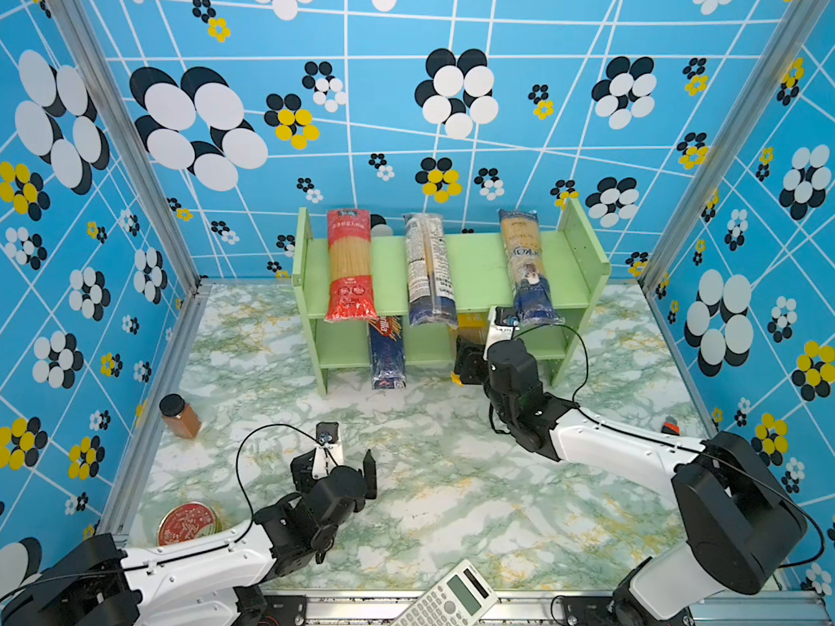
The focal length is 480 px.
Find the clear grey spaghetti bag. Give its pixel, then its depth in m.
(431, 292), 0.785 m
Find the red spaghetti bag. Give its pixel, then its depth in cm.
(350, 289), 77.7 cm
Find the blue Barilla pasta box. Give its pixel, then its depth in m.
(387, 354), 0.880 m
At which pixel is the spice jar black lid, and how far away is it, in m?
(171, 404), 0.897 m
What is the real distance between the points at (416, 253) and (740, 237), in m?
0.66
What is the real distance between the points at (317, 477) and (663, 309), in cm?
97.3
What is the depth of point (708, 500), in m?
0.45
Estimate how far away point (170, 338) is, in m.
1.17
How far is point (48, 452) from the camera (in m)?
0.76
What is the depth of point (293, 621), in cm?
74.8
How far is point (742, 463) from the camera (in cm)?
46.8
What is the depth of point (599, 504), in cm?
87.2
